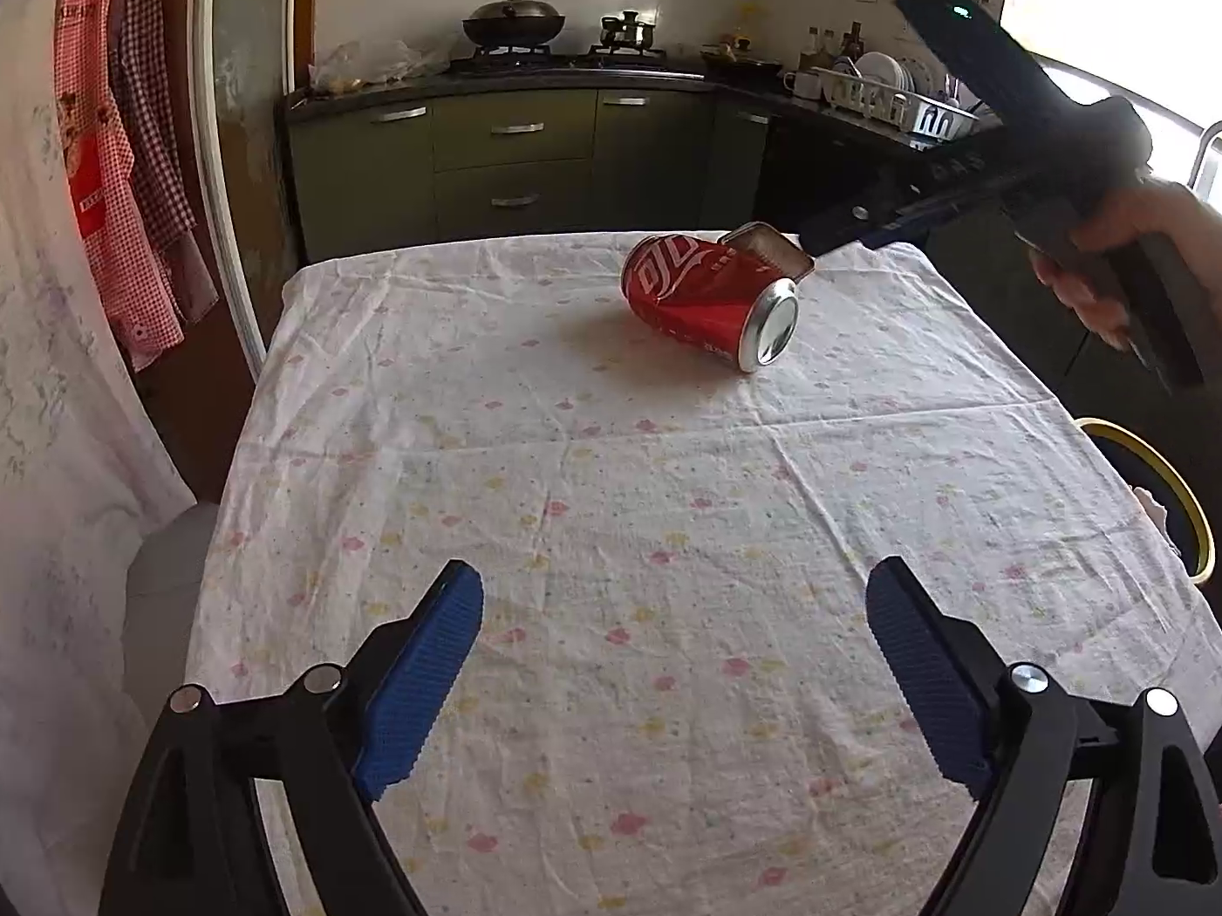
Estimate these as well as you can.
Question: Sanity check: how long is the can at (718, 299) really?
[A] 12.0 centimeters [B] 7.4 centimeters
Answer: A

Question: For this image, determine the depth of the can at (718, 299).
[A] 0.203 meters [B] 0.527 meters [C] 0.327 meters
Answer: C

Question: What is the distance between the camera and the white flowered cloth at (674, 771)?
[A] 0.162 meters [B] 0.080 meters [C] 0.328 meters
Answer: A

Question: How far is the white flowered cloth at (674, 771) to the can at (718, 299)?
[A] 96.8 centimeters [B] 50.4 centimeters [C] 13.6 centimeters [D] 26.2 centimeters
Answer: D

